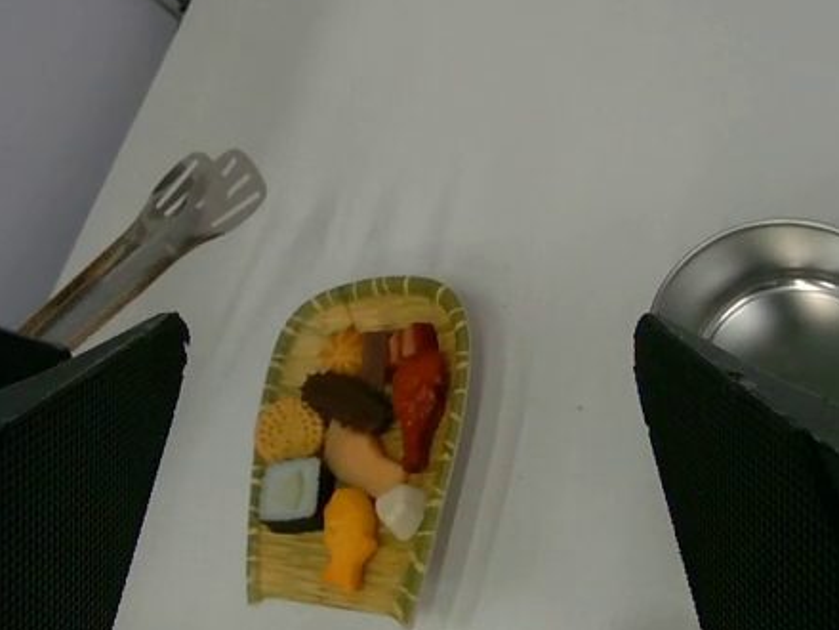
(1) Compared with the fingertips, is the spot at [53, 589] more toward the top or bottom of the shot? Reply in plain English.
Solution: The spot at [53, 589] is closer to the bottom edge than the fingertips.
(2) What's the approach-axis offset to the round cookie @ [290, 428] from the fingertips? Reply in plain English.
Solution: About 138mm, forward only.
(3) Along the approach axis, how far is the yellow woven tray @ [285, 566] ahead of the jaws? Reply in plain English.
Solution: About 53mm along the axis.
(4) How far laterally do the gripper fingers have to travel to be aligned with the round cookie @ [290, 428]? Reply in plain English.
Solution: 86mm left.
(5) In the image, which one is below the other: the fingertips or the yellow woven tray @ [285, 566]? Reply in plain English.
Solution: The yellow woven tray @ [285, 566] appears below the fingertips in the image.
